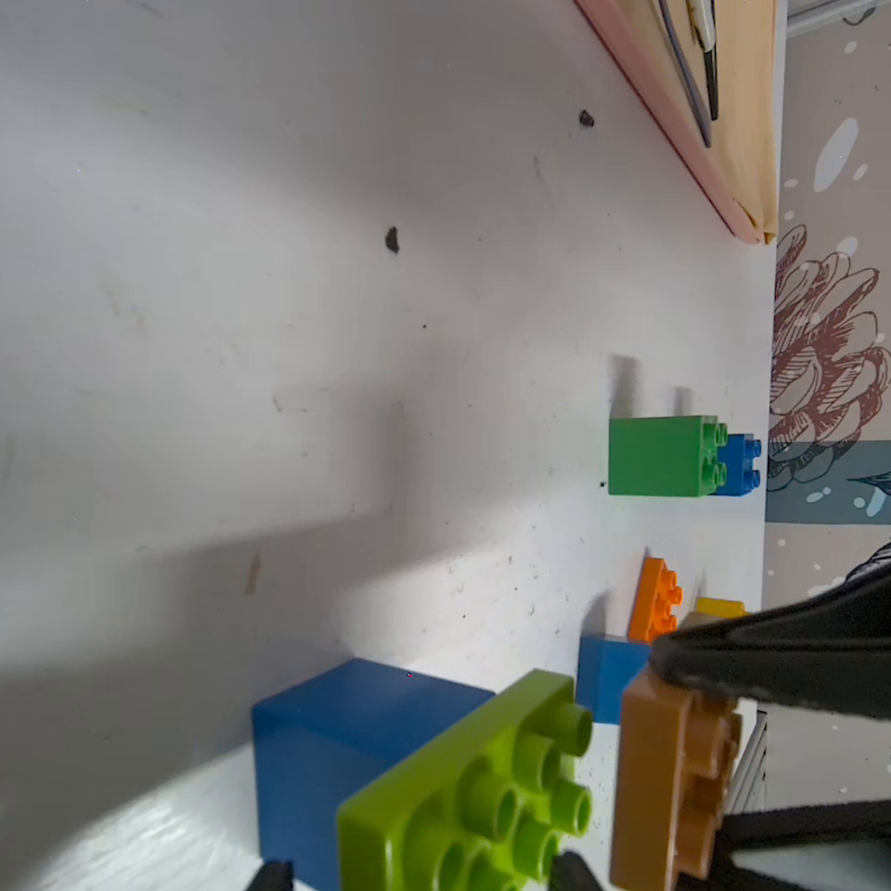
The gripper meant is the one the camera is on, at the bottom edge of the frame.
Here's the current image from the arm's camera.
find the forward offset of the brown brick at pixel (672, 794) from the fingertips along the gripper's pointing direction

1.3 centimetres

With a tolerance of 3 centimetres, is the gripper pointed at the blue brick at pixel (338, 747)? (Y/N)

Y

Distance the end effector must still advance to draw level with the blue brick at pixel (338, 747)?

2.2 centimetres

Robot: what's my move to the lime green lego plate at pixel (454, 854) in my own frame, on all axes?

Right: 0.5 centimetres, up: 0.8 centimetres, back: 0.1 centimetres

How much left-right adjustment before the fingers are lined up with the brown brick at pixel (672, 794)?

Right: 4.3 centimetres

